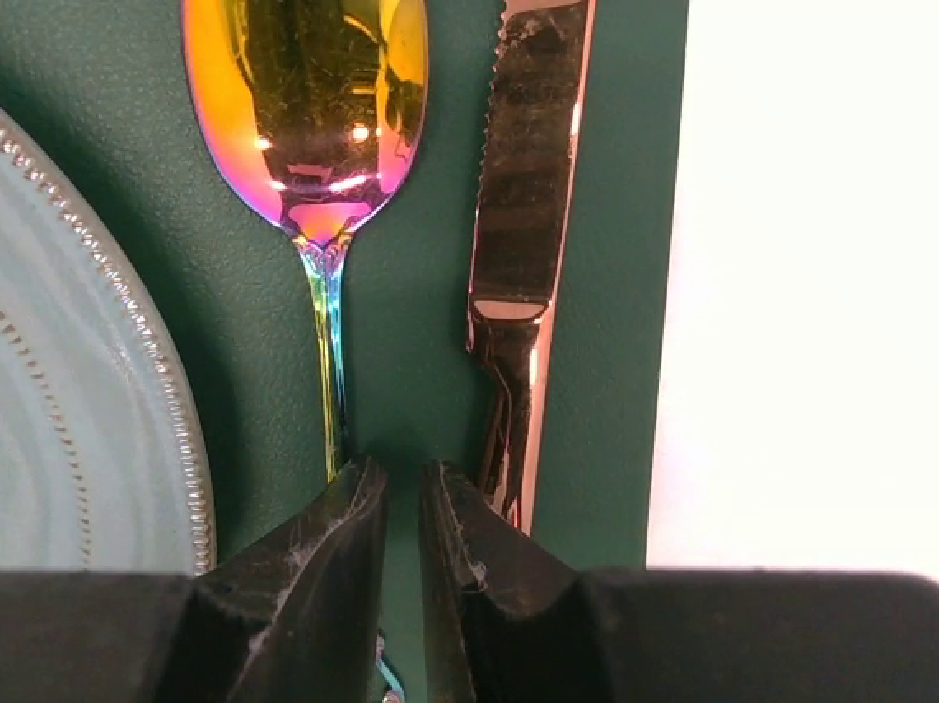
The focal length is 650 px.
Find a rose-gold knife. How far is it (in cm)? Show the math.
Pixel: (524, 163)
Edge pixels: (473, 254), (561, 265)
Apparent size = sqrt((561 - 473)^2 + (265 - 254)^2) = 89 px
Real size ≈ 2.0 cm
Depth = focal length * real size / apparent size = 650 * 2.0 / 89 = 14.6 cm
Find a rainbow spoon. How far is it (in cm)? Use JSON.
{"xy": [310, 99], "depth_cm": 11.2}
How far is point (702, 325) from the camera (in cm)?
15.4
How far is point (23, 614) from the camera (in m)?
0.032
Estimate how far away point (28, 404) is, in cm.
13.0
